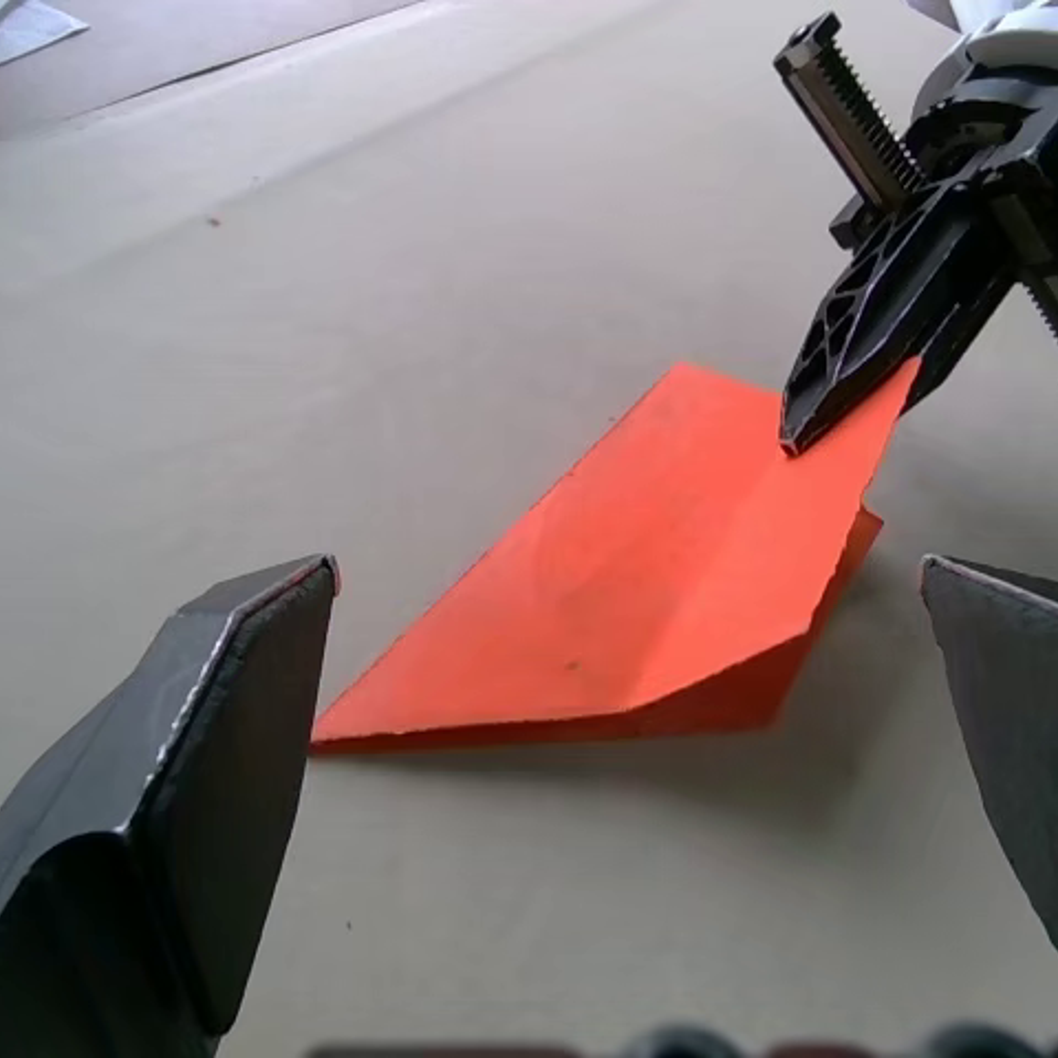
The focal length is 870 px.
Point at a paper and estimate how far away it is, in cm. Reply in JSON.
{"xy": [649, 605], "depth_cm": 19.5}
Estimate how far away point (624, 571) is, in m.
0.201
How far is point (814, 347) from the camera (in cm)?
22.0
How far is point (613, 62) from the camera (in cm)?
38.6
